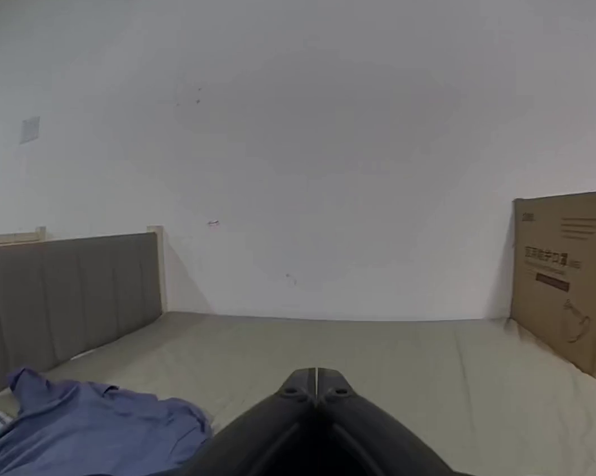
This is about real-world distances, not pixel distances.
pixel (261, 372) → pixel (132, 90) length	142.4 cm
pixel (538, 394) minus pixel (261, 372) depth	-25.3 cm
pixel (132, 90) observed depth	135.6 cm
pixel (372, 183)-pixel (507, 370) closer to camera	pixel (507, 370)
